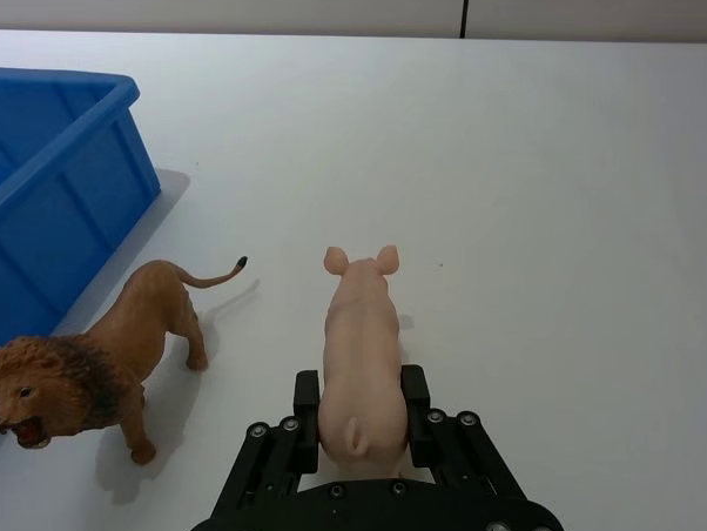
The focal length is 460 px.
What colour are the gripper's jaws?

The gripper's jaws are black.

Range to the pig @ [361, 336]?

about 0.162 metres

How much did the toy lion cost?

I can't tell the toy lion's price from the photo.

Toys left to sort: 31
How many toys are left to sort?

31 toys

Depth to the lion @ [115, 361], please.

about 0.156 metres

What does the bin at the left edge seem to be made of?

It seems to be made of plastic.

